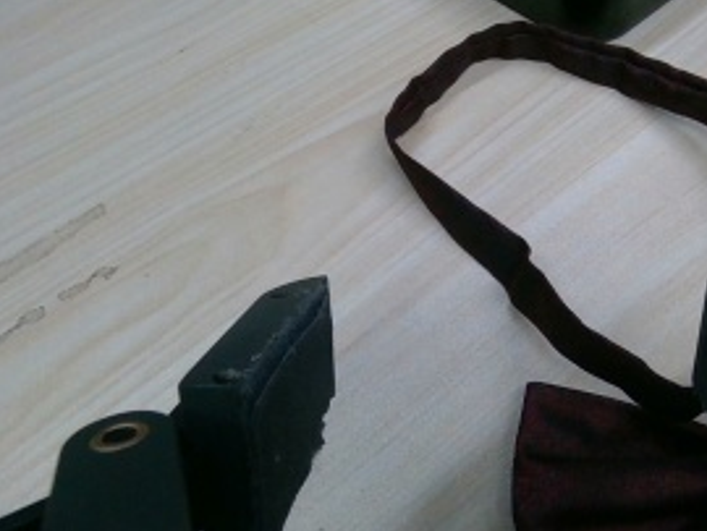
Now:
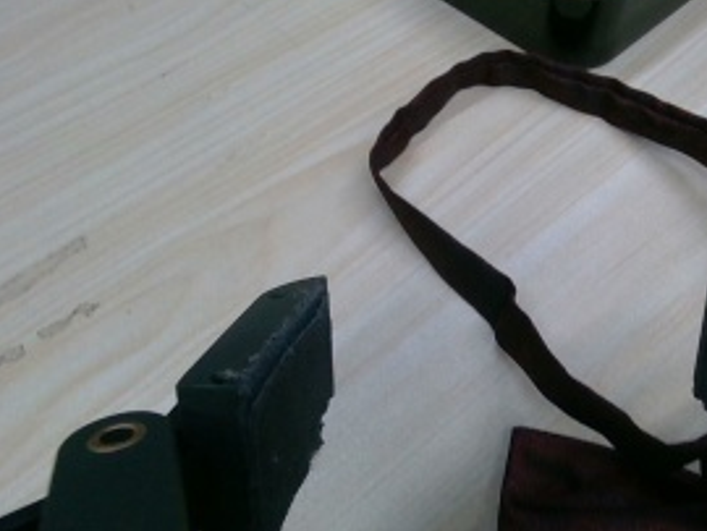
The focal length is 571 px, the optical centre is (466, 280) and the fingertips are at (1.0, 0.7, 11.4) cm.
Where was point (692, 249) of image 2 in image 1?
out of view
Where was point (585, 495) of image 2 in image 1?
[600, 448]
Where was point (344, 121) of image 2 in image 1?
[360, 93]
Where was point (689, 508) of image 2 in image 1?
[704, 459]
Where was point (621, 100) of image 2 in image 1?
[636, 70]
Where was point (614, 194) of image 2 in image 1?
[628, 162]
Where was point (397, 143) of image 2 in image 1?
[411, 112]
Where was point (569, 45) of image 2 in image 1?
[583, 18]
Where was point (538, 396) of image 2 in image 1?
[553, 353]
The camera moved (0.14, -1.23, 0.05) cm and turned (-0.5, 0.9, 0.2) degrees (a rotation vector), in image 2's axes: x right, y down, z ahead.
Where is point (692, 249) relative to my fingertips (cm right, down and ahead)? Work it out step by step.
In image 1: out of view, so can't triangulate
Depth by eye ~ 17.1 cm
Right of the camera = (x - centre x) * depth / focal length = (692 - 466) * 17.1 / 571 = 6.8 cm
Down from the camera = (y - centre y) * depth / focal length = (249 - 280) * 17.1 / 571 = -0.9 cm
From the fingertips = (right, down, depth) - fingertips = (6.8, -0.9, 17.1) - (1.0, 0.7, 11.4) = (5.8, -1.6, 5.7) cm
If I closed now, would that point be between the fingertips? no
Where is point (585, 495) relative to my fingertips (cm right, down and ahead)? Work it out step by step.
In image 1: (600, 448)
Lens distortion: small
Without the rotation = (600, 448) rotated by (0.5, -0.9, -0.2) degrees = (591, 442)
Shift in y = 442 - 495 = -53 px
Pixels from centre = 442 - 280 = 162 px
Depth = (focal length * move down - pixels from centre * move ahead) / shift = (571 * (-1.23) - 162 * 0.05) / (-53) = (-702.33 - 8.1) / (-53) = -710.43 / (-53) = 13.4 cm
Right of the camera = (x - centre x) * depth / focal length = (585 - 466) * 13.4 / 571 = 2.8 cm
Down from the camera = (y - centre y) * depth / focal length = (495 - 280) * 13.4 / 571 = 5.0 cm
From the fingertips = (right, down, depth) - fingertips = (2.8, 5.0, 13.4) - (1.0, 0.7, 11.4) = (1.8, 4.3, 2.0) cm
If I closed now, would that point be between the fingertips? no
